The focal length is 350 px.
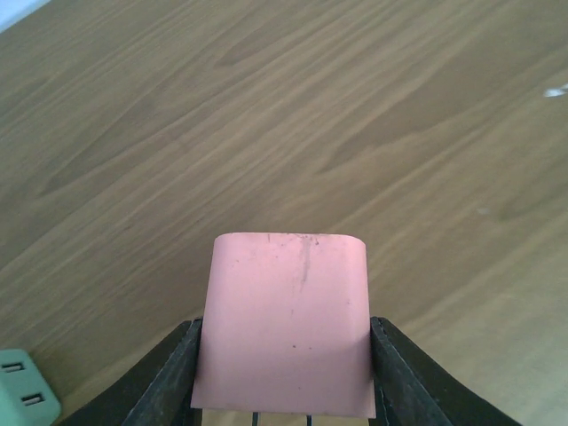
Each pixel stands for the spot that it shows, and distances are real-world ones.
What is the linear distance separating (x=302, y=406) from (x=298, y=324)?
0.67 inches

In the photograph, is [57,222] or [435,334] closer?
[435,334]

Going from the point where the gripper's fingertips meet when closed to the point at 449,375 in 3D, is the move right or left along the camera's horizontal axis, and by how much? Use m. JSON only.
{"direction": "right", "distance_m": 0.029}

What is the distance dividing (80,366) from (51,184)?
10.1 cm

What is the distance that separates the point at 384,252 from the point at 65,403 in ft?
0.548

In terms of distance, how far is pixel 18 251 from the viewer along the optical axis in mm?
187

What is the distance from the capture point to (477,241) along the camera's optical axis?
0.161 meters

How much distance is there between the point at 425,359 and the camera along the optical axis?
6.8 centimetres

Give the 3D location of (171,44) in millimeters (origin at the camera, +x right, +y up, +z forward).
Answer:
(-68, 106, 213)

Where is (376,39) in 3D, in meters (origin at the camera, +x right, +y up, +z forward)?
(0.054, 0.101, 0.197)

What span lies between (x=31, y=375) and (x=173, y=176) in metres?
0.116

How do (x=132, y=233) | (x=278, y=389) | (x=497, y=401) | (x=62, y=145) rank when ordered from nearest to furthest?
(x=278, y=389) → (x=497, y=401) → (x=132, y=233) → (x=62, y=145)

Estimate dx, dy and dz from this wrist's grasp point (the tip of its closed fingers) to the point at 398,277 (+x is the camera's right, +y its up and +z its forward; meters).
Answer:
(0.053, 0.006, 0.066)

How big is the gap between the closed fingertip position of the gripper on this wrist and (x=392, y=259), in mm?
86

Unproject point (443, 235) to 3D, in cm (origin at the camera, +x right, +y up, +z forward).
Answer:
(7.6, -0.9, 16.4)

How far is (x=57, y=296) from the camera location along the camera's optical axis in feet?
0.583

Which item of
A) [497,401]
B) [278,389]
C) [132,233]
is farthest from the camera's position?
[132,233]

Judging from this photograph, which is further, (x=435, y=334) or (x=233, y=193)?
(x=233, y=193)

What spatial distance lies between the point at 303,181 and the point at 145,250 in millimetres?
89

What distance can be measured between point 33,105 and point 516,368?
0.966 ft

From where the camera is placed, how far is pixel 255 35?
0.681 feet

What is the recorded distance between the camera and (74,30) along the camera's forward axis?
22.6 cm

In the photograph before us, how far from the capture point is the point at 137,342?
0.547 feet

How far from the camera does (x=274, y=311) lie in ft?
0.270

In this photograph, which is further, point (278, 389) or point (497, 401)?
point (497, 401)

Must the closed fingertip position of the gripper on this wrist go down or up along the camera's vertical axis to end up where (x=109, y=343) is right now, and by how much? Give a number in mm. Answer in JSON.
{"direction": "down", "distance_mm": 27}

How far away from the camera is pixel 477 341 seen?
15.0 centimetres
